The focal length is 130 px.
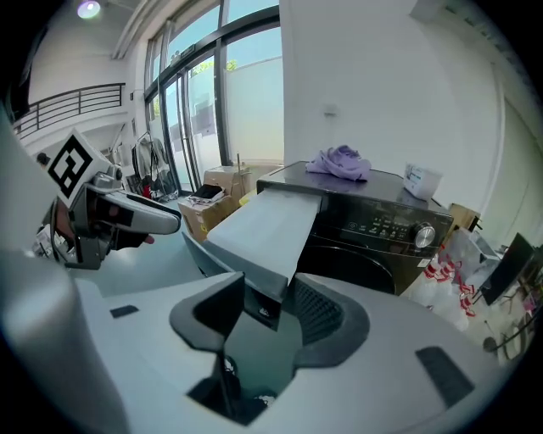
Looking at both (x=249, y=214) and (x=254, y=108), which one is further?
(x=254, y=108)

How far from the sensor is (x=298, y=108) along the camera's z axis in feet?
2.752

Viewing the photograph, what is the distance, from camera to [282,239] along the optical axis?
20.1 cm

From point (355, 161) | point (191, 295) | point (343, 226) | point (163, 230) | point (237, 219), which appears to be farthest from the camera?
point (355, 161)

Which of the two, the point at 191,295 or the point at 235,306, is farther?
the point at 235,306

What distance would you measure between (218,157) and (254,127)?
2.423ft

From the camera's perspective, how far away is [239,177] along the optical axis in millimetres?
1226

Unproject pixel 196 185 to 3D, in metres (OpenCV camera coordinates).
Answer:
(-1.382, -0.495, 2.132)

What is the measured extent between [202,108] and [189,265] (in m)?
2.075

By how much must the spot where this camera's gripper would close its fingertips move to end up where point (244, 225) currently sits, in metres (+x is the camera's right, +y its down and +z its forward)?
(-0.043, -0.027, 0.127)

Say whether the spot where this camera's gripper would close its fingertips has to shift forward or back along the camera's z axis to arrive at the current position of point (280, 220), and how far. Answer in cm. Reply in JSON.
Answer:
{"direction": "forward", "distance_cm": 13.5}

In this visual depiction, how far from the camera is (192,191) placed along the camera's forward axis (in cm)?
227.6

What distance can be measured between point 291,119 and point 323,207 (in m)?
0.949

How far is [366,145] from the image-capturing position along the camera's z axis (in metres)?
0.764

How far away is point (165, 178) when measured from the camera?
2.179 meters

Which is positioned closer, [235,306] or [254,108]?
[235,306]

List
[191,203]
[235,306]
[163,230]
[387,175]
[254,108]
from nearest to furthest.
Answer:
1. [235,306]
2. [163,230]
3. [387,175]
4. [191,203]
5. [254,108]

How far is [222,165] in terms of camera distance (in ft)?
5.561

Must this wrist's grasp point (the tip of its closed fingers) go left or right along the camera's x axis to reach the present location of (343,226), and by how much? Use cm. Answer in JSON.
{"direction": "right", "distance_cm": 18.6}

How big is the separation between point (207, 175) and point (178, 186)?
5.524ft

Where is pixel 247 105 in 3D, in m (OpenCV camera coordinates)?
(-0.279, -1.233, 1.210)

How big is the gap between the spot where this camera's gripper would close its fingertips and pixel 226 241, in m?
0.122

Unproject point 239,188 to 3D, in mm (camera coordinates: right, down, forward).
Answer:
(-321, -238, 1258)

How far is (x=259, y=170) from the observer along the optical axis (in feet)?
5.074

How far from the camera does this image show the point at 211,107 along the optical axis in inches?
53.78

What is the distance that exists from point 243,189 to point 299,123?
0.787 meters

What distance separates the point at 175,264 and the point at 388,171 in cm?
205.3
